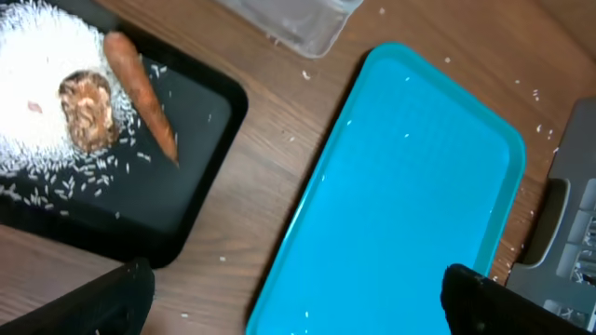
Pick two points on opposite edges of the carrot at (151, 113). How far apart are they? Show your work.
Real span: about 12.6 cm
Opposite edges: (110, 33), (176, 163)
Span in pixels = sqrt((176 - 110)^2 + (163 - 33)^2) = 146 px
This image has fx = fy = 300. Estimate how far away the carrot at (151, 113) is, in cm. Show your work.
Depth = focal length * real span / span in pixels = 300 * 12.6 / 146 = 25.9 cm
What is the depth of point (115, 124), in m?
0.272
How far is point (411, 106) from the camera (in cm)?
39.5
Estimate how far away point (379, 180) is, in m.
0.380
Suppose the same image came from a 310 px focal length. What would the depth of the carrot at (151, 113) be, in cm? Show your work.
Depth = focal length * real span / span in pixels = 310 * 12.6 / 146 = 26.8 cm
